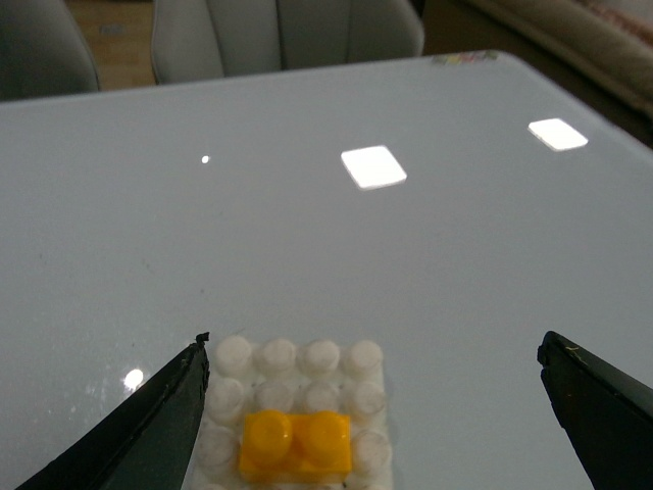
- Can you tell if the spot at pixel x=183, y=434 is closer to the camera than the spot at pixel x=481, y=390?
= Yes
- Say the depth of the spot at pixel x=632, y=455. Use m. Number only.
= 0.073
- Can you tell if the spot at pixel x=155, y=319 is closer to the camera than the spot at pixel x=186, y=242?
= Yes
